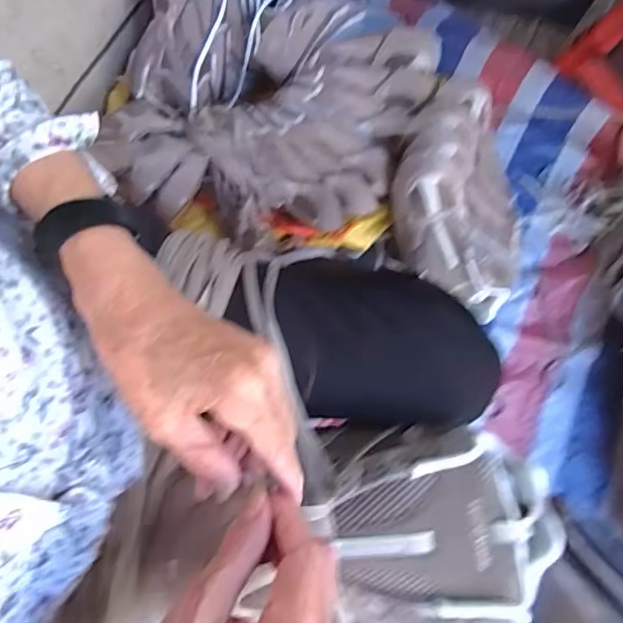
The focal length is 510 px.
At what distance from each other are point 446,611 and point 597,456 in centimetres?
60.1

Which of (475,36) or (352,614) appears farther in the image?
(475,36)

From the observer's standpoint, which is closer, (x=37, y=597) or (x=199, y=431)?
(x=199, y=431)

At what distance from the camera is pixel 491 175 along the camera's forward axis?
76.0 cm

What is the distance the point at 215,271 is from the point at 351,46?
554 millimetres

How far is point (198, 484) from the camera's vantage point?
31.0cm

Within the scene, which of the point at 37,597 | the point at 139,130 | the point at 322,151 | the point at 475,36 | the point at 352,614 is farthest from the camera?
the point at 475,36

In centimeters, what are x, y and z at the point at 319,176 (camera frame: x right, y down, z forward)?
(1.2, -20.9, 74.1)

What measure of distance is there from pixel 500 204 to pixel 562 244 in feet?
0.634

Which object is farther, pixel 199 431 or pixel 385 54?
pixel 385 54

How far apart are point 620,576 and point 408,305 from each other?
0.529 meters

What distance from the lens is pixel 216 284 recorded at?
38.4 centimetres

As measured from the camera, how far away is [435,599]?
1.126 feet

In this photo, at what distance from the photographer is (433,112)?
2.341ft

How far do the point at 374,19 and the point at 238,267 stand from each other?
23.31 inches

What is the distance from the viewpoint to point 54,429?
0.290m

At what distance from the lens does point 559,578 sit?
2.190 feet

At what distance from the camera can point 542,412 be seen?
32.75 inches

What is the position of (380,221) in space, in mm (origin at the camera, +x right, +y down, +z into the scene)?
(113, -151, 808)

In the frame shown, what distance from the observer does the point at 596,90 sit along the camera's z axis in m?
0.869

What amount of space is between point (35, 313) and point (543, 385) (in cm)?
77.5

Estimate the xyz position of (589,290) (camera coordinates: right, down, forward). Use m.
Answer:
(0.460, -0.042, 0.839)

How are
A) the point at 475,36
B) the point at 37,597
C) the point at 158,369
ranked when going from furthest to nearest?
1. the point at 475,36
2. the point at 37,597
3. the point at 158,369
